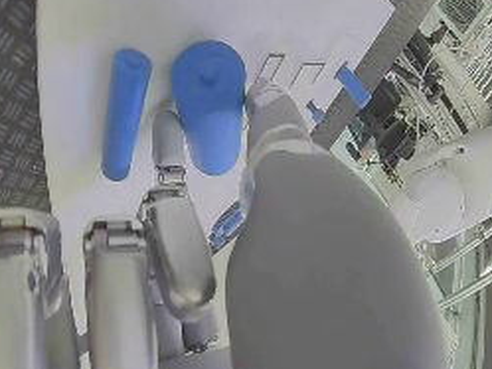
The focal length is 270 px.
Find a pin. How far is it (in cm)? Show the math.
Position in the image: (125, 111)
Opposite edges: (109, 178), (135, 50)
Apparent size = √((135 − 109)² + (178 − 50)²) = 131 px
Physical size ≈ 4.9 cm
Depth = focal length × physical size / apparent size = 270 × 4.9 / 131 = 10.1 cm
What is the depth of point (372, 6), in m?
0.23
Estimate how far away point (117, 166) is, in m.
0.12
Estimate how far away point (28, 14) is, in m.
0.06
